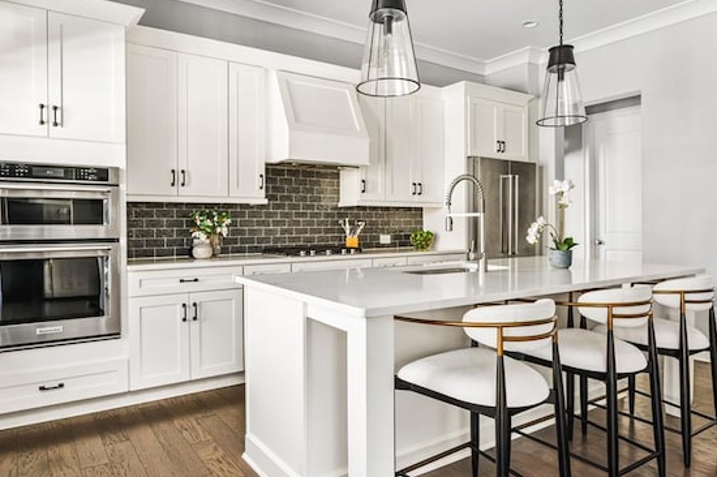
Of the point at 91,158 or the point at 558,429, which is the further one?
the point at 91,158

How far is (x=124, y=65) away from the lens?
10.6ft

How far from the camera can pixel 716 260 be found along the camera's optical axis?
13.8 feet

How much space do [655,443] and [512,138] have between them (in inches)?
139

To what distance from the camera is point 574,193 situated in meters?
5.91

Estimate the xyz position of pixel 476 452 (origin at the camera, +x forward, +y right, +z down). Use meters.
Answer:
(2.30, 0.52, 0.94)

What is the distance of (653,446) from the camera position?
2623 mm

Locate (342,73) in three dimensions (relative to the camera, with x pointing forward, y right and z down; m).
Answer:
(4.39, -0.14, -1.41)

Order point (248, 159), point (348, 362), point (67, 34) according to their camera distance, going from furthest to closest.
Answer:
1. point (248, 159)
2. point (67, 34)
3. point (348, 362)

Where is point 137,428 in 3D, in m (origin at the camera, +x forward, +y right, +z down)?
(2.94, -1.25, 1.07)

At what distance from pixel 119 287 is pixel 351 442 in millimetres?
2053

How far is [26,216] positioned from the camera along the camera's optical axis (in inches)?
115

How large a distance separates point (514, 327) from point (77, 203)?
2.61 m

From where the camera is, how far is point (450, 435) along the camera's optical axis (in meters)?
2.47

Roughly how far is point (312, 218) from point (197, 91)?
151cm

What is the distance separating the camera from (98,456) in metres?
2.58

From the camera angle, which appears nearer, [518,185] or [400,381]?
[400,381]

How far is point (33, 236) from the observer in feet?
9.62

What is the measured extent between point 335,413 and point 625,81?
14.2ft

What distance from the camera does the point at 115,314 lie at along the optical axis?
10.5 feet

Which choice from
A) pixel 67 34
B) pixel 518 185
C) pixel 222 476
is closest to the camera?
pixel 222 476

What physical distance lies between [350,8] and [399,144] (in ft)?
4.12

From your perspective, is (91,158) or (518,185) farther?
(518,185)
